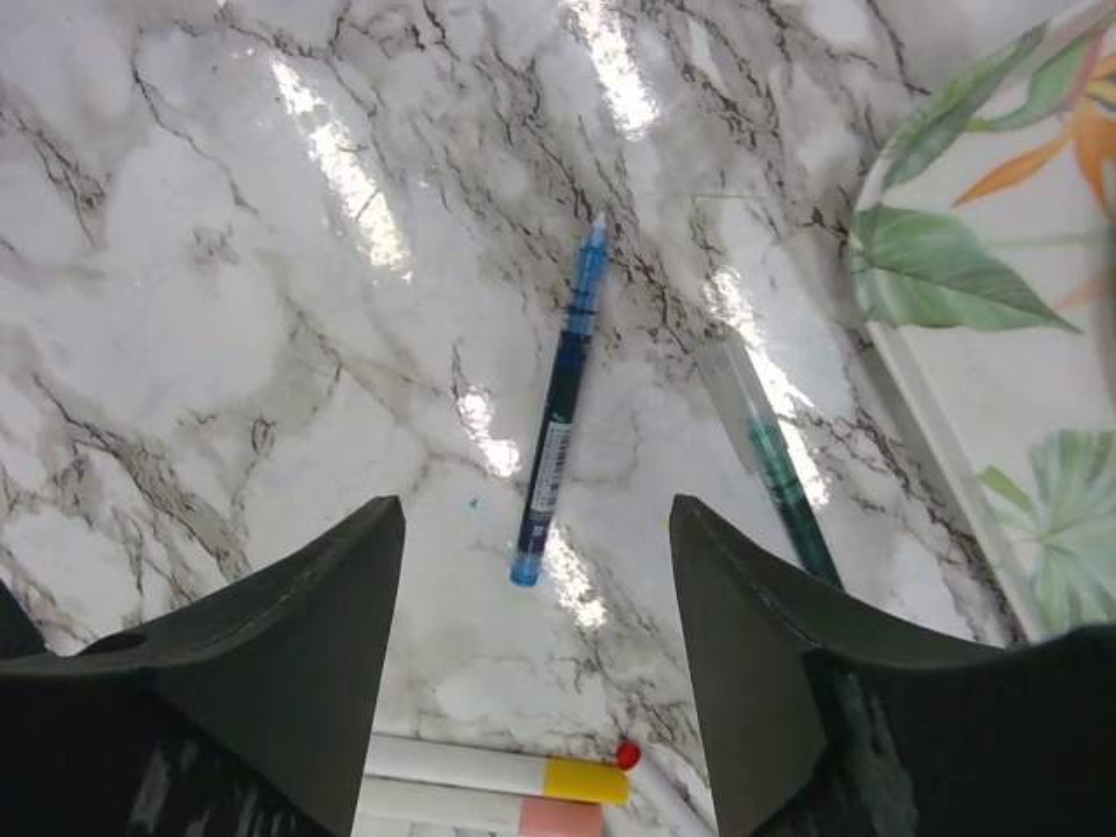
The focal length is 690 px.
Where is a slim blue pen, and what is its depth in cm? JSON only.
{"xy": [562, 410], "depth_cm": 20.8}
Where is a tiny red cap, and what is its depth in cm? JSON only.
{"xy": [626, 755], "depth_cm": 24.6}
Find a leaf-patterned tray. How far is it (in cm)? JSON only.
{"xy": [1012, 349], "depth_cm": 19.6}
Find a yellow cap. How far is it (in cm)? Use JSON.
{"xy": [585, 778], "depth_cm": 24.5}
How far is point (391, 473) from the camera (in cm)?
22.8
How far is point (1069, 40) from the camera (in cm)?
17.1
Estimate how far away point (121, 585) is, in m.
0.248
